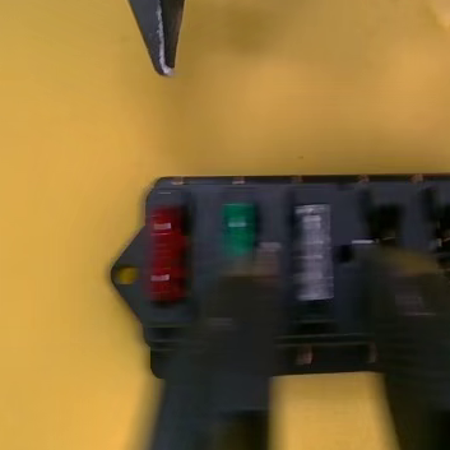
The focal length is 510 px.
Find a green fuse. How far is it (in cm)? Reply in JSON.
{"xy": [239, 226], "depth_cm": 11.0}
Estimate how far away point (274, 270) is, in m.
0.091
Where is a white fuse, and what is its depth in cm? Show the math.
Location: (311, 251)
Endpoints: (313, 204), (316, 300)
Span in the image = sqrt((316 - 313)^2 + (300 - 204)^2) = 96 px
Actual span ≈ 2.1 cm
Distance = focal length * actual span / span in the image = 510 * 2.1 / 96 = 11.2 cm
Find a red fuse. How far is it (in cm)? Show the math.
Location: (166, 256)
Endpoints: (168, 207), (168, 302)
Span in the image = 302 - 207 = 95 px
Actual span ≈ 2.0 cm
Distance = focal length * actual span / span in the image = 510 * 2.0 / 95 = 10.7 cm
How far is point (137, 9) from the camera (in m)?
0.109
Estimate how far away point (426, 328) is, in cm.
7.3
